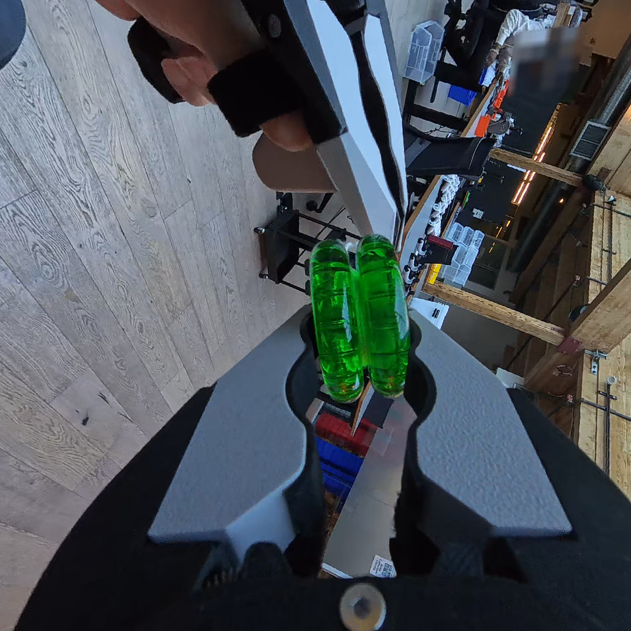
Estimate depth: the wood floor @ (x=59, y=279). 4.1 ft
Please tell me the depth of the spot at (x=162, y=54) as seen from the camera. 0.6 ft
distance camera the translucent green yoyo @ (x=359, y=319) 0.4 ft
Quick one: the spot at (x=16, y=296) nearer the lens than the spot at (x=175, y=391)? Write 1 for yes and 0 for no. 1
